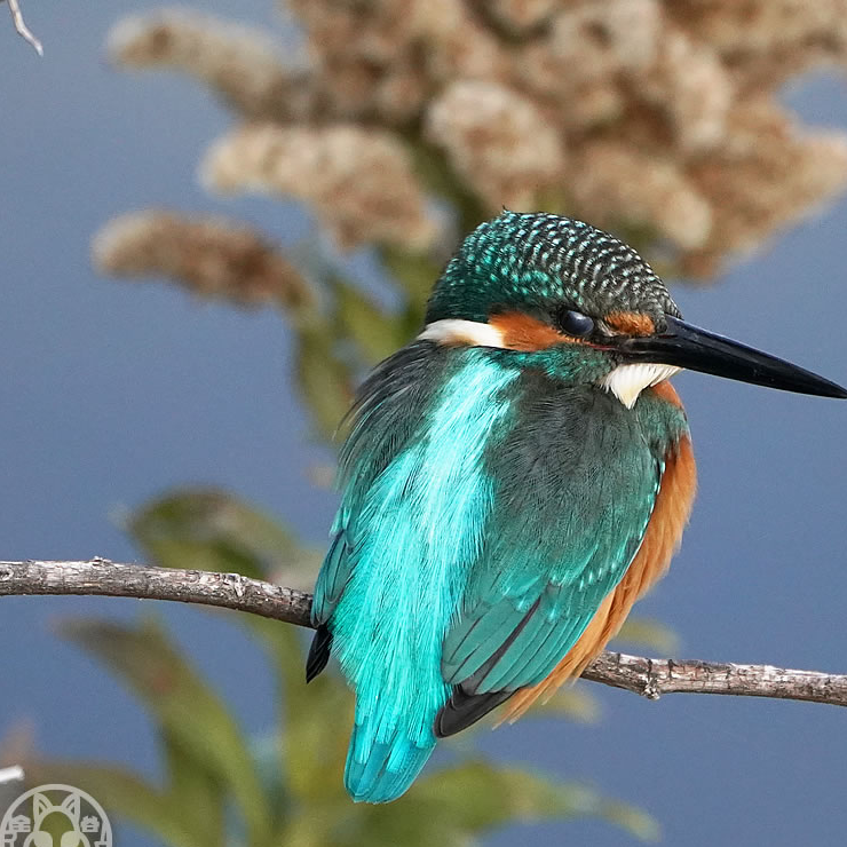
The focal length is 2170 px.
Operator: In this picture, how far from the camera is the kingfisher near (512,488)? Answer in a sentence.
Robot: The camera's distance to the kingfisher near (512,488) comes out to 37.5 centimeters.
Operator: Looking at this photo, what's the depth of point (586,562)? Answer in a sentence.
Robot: From where the picture was taken, point (586,562) is about 38.1 centimeters away.
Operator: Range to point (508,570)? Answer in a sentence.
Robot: The distance between the lens and point (508,570) is 37.3 centimeters.
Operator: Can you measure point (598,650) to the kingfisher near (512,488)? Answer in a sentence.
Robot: Between point (598,650) and the kingfisher near (512,488), the distance is 3.9 centimeters.
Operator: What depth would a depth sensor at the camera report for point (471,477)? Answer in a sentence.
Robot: Measured from the camera, point (471,477) is 37.3 centimeters away.
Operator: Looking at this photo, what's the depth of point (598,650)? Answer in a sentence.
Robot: The distance between the lens and point (598,650) is 39.5 centimeters.
